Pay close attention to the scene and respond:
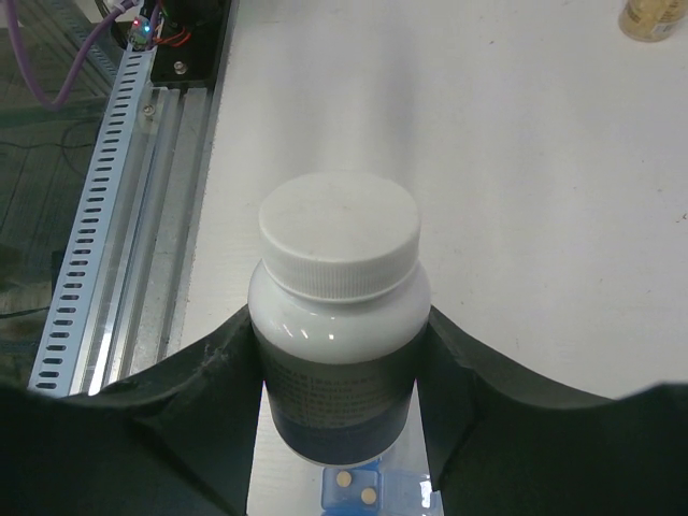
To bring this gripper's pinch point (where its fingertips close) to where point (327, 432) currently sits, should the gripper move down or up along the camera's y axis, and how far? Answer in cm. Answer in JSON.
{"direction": "down", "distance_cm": 3.1}

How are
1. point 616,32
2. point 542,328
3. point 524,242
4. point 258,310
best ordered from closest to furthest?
point 258,310 < point 542,328 < point 524,242 < point 616,32

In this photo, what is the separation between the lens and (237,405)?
102 millimetres

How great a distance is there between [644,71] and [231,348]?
461 millimetres

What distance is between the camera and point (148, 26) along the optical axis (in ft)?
1.539

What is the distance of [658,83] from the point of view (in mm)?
379

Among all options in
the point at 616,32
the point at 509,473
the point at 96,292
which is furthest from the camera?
the point at 616,32

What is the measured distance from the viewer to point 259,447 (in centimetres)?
30.8

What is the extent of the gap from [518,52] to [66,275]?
0.478 m

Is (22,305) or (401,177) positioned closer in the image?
(401,177)

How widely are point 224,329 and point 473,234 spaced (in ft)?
0.904

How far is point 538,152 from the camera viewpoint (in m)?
0.367

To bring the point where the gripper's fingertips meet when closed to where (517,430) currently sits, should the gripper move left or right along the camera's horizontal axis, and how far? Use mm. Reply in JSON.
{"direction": "right", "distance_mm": 26}

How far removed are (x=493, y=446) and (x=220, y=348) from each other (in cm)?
6.2

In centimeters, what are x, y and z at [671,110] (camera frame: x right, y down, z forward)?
(29.0, -13.4, 36.9)

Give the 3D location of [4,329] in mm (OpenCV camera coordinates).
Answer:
(-553, 111, 671)

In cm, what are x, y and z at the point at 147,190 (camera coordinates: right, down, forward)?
(-19.0, -6.7, 39.9)

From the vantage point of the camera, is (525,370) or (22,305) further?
(22,305)

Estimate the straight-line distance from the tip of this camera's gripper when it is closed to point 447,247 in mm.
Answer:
216

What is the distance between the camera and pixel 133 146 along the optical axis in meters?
0.418

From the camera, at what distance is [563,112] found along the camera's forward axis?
37.9 centimetres

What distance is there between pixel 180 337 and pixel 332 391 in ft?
0.898

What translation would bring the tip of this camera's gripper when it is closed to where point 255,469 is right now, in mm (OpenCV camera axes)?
(-65, 134, 154)

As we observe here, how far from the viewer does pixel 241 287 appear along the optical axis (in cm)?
35.1

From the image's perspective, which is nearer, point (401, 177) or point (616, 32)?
point (401, 177)

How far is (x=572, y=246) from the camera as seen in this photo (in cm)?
33.6

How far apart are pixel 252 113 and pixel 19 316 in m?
0.571
